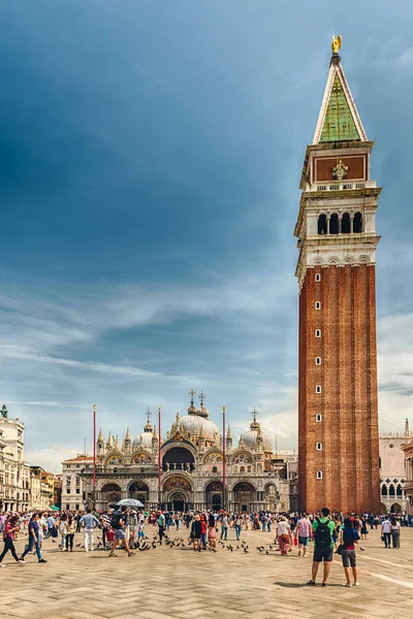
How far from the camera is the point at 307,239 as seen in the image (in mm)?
65250

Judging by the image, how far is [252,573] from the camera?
18.9 meters

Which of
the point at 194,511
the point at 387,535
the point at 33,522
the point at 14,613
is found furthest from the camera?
the point at 194,511

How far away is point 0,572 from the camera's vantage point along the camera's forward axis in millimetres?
18844

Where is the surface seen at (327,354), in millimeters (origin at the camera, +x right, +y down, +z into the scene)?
(11064, 4096, 63500)

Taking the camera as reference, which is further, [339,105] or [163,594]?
[339,105]

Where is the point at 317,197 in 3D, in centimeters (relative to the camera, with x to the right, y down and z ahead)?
(1046, -1056, 6562)

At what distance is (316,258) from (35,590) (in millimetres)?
53039

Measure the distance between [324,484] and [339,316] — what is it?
49.7 ft

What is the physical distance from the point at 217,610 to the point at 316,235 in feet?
181

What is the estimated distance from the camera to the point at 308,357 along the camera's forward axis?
63.5 meters

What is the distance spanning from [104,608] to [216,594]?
279 centimetres

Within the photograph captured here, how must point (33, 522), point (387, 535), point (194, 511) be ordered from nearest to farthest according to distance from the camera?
point (33, 522)
point (387, 535)
point (194, 511)

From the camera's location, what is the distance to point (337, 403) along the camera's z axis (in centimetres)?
6238

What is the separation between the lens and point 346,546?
15516 millimetres

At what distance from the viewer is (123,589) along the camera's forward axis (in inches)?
594

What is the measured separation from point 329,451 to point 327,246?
18.8 m

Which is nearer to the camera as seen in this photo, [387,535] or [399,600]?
[399,600]

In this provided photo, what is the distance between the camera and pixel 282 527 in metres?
25.3

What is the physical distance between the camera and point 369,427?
61.4 meters

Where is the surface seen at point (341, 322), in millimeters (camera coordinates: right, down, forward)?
(12366, 1185, 63906)

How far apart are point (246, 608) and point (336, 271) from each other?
177 ft

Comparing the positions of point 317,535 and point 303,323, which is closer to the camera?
point 317,535
